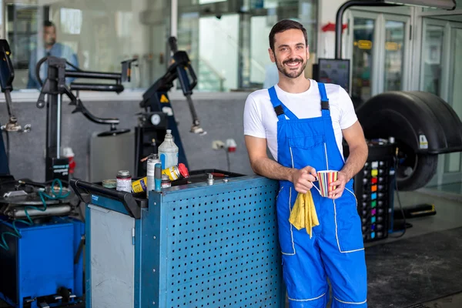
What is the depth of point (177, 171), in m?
2.684
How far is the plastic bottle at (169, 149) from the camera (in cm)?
275.2
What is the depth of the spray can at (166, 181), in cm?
255.9
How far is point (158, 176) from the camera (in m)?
2.500
